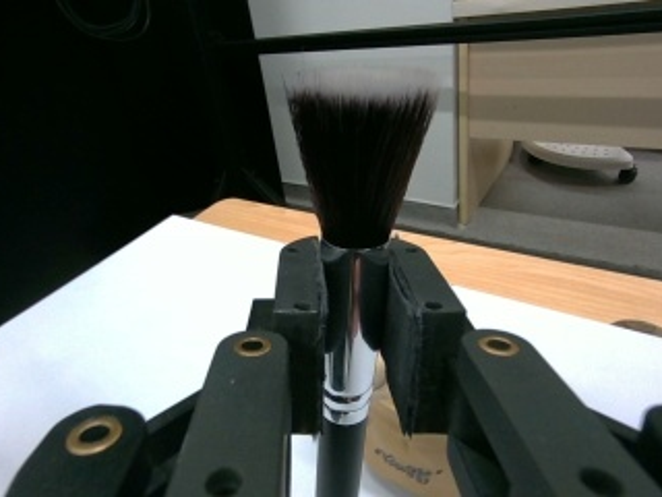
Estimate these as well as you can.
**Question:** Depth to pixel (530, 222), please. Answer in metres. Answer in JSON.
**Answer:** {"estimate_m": 1.596}

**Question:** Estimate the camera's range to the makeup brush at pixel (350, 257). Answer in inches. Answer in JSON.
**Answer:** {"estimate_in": 3.6}

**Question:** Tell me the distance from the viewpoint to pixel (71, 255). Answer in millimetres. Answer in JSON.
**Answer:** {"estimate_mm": 1303}

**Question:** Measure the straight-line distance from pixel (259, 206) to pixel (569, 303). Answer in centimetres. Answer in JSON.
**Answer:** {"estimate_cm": 41.4}

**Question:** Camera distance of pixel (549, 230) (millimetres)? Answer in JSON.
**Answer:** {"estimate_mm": 1542}

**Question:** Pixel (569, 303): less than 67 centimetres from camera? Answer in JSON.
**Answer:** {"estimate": true}

